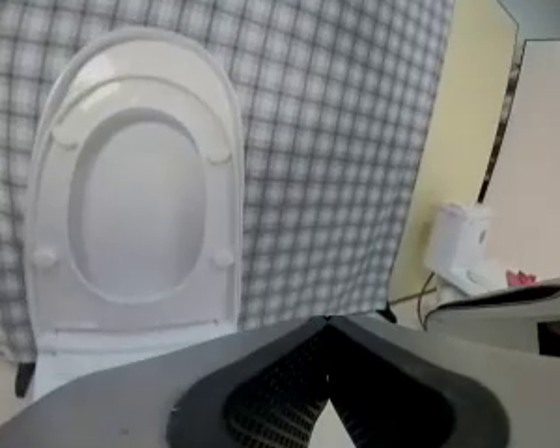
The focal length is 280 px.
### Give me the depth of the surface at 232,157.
Close to 485 millimetres.

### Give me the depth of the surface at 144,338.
Close to 500 millimetres.

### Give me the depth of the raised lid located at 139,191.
Close to 489 millimetres.

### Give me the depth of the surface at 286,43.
Close to 661 millimetres.

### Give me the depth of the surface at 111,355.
Close to 461 millimetres.

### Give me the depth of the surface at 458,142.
Close to 1185 millimetres.

